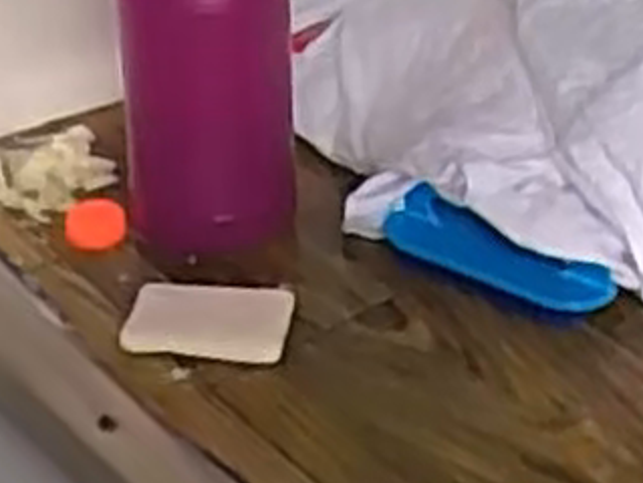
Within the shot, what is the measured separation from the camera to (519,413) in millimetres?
730

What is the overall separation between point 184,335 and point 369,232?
11.6cm

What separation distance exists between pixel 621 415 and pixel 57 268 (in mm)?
305

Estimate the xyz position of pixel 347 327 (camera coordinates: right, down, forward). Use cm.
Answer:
(1.4, 4.3, 78.0)

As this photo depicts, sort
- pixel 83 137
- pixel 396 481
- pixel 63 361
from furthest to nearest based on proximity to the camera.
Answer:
pixel 83 137, pixel 63 361, pixel 396 481

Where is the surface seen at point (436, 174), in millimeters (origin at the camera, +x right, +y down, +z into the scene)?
(60, -35, 794)

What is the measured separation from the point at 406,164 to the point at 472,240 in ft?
0.176

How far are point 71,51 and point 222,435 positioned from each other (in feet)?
1.236

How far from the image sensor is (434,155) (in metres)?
0.796

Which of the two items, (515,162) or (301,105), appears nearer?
(515,162)

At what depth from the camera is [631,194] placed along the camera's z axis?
2.480ft

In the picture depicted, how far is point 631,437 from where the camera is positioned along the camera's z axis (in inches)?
27.88

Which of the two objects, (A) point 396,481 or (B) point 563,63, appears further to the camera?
(B) point 563,63

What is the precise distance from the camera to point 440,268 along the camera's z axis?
2.594 ft

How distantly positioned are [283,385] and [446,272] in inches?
4.15

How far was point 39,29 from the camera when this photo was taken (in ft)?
3.274

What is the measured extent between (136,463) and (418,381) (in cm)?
14.2

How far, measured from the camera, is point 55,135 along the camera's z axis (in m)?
0.932

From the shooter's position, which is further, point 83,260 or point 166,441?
point 83,260

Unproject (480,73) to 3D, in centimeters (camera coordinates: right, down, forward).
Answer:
(8.9, -9.4, 84.7)

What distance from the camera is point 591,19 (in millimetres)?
813

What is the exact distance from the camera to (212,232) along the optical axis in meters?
0.817

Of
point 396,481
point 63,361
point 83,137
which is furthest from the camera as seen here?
point 83,137
